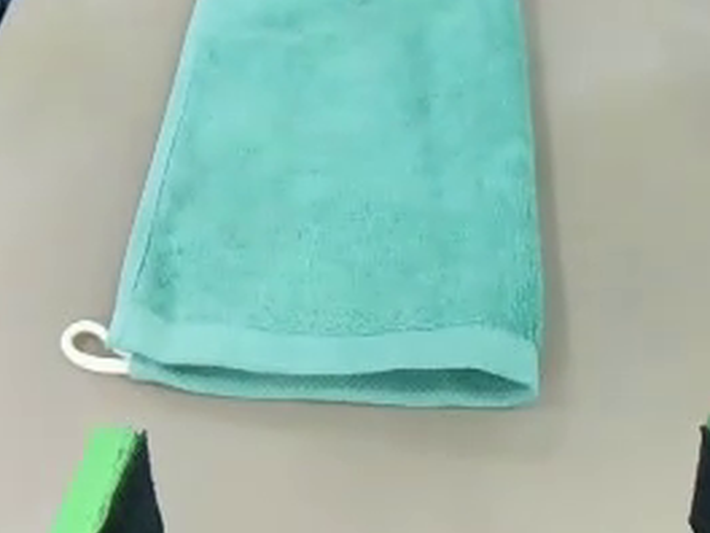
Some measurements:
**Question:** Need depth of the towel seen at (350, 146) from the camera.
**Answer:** About 17.6 inches

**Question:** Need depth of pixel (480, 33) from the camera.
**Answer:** About 18.6 inches

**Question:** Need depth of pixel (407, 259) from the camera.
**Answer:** About 16.0 inches

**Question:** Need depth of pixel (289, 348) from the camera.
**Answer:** About 15.0 inches

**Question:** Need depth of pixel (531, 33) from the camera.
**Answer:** About 19.4 inches

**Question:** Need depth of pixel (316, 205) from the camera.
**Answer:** About 16.8 inches

